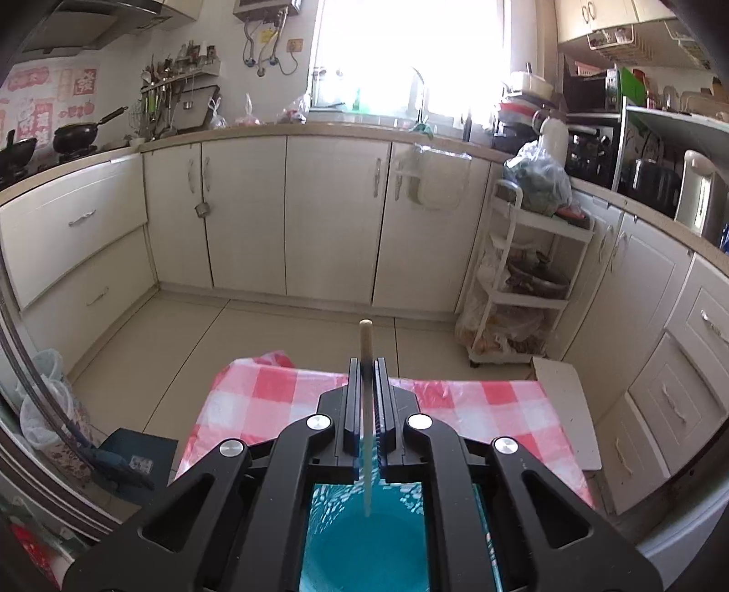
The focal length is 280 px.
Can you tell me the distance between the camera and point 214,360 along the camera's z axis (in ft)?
2.986

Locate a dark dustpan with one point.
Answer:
(132, 460)

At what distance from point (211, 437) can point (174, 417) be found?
618mm

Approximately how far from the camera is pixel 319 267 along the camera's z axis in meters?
1.113

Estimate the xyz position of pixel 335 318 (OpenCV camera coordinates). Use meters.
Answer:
(-0.117, 0.097, 1.212)

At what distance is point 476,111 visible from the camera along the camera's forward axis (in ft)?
3.971

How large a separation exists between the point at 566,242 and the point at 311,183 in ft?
3.277

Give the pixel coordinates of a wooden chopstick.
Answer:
(365, 337)

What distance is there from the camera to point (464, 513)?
0.041 m

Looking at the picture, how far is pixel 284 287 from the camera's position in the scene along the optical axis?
1.170 metres

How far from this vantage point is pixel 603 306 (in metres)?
0.669

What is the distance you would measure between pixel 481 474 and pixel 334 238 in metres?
1.026

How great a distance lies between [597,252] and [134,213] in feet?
6.000

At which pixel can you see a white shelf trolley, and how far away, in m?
[523, 283], 0.839 m

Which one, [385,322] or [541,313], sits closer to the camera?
[541,313]

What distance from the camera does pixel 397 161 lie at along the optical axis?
865 millimetres

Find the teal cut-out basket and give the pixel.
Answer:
(364,542)

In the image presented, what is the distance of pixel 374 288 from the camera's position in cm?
114.6

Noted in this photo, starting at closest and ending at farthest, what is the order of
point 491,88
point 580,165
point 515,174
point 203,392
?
point 515,174 < point 203,392 < point 580,165 < point 491,88

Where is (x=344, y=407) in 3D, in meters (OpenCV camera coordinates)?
(-0.006, 0.037, 0.088)
